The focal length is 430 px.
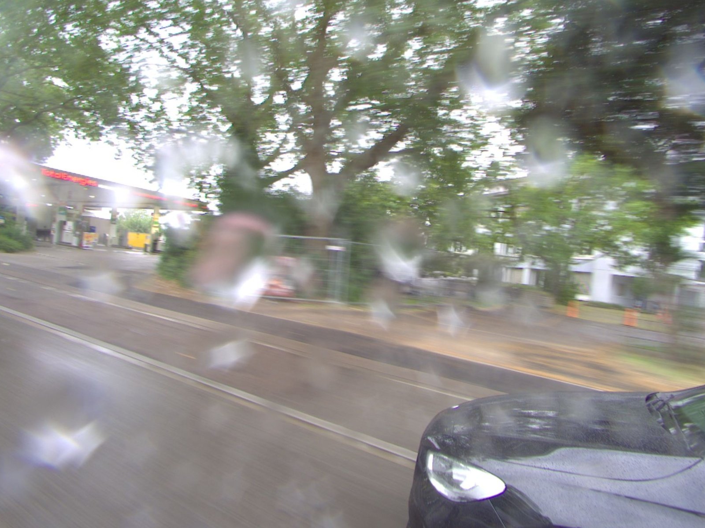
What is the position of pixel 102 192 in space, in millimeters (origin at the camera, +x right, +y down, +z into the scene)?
(-22245, -6101, 38744)

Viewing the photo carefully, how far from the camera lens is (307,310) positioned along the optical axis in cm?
1165

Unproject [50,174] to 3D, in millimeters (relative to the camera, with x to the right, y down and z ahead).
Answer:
(-22949, -6598, 33147)

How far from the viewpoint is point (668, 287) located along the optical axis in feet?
28.5

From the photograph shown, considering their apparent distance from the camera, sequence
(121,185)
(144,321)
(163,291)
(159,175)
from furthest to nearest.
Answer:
(121,185) → (159,175) → (163,291) → (144,321)

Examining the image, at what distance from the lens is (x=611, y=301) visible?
38761 mm

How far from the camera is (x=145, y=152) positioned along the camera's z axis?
3184cm

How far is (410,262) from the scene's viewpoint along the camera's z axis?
3942cm

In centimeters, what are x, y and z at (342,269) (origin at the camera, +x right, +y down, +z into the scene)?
(-36, 21, 1541)

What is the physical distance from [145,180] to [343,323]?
90.5ft

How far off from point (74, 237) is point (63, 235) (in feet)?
4.63

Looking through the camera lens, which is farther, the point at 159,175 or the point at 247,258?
the point at 159,175

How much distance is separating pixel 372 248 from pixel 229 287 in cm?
490

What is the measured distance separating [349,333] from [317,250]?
5.77 m

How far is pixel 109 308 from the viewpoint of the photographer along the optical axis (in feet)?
31.0

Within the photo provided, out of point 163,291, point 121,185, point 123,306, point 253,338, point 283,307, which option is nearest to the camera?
point 253,338

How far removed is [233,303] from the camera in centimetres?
1203

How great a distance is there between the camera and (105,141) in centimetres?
2995

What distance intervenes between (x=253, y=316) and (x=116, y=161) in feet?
82.6

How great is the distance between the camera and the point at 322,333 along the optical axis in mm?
8713

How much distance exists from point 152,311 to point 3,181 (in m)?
40.3

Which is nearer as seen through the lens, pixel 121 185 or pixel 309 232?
pixel 309 232
